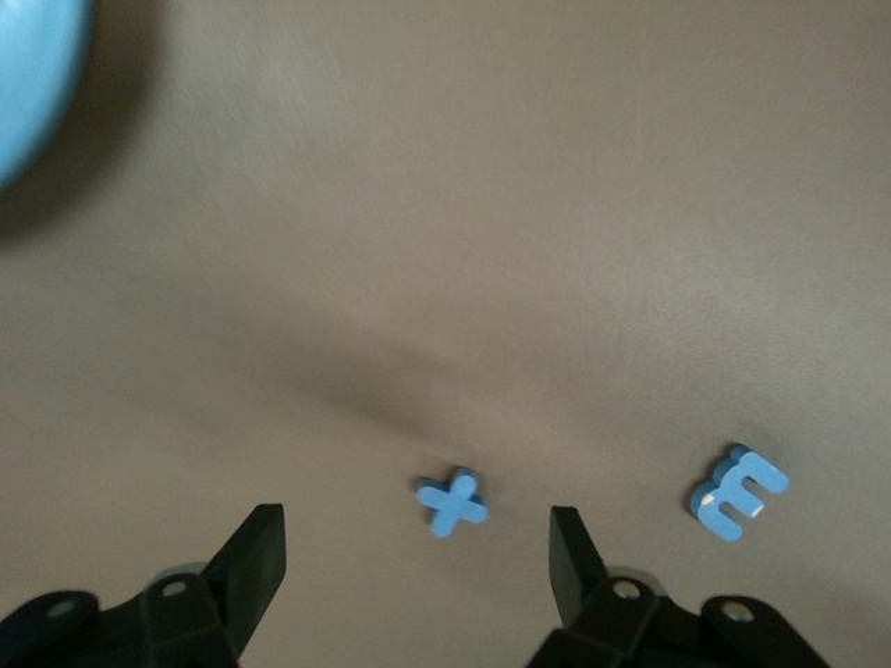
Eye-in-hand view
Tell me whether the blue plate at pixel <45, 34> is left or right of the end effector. left
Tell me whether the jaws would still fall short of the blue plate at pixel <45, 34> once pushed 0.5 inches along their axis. Yes.
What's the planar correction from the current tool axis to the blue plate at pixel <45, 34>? Left 4.8 inches and up 6.3 inches.
